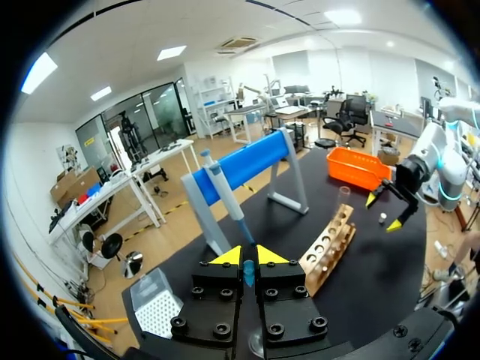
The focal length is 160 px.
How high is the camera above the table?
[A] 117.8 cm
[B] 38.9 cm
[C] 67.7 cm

B

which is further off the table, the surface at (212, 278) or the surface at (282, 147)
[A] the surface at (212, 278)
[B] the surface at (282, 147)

A

